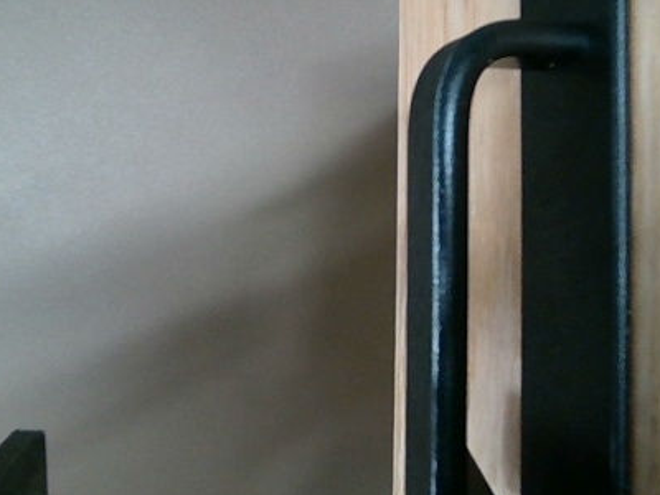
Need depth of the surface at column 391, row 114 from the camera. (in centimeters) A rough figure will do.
Close to 39cm.
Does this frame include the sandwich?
no
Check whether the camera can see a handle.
yes
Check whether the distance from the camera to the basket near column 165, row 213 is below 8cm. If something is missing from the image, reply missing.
missing
